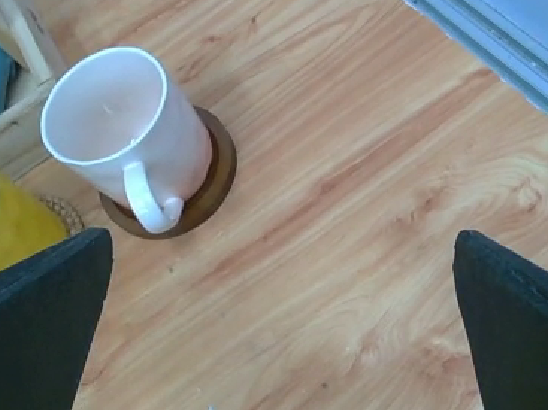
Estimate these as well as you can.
how far away is the spot at pixel [314, 261] from the camera in this shot
(1) 39 centimeters
(2) 19 centimeters
(3) 9 centimeters
(1)
I need to know which is nearer the camera, the spot at pixel [148, 200] or the spot at pixel [279, 97].
(1) the spot at pixel [279, 97]
(2) the spot at pixel [148, 200]
(2)
If I drew a straight line from the spot at pixel [42, 327] to the spot at pixel [305, 373], how long would it be?
(1) 14 centimeters
(2) 26 centimeters
(2)
How far into the scene is the spot at pixel [305, 373], counting from the camera?
(1) 25 centimeters
(2) 17 centimeters
(3) 36 centimeters
(3)
Give me the depth of the spot at pixel [457, 361].
(1) 20 centimeters
(2) 34 centimeters
(2)
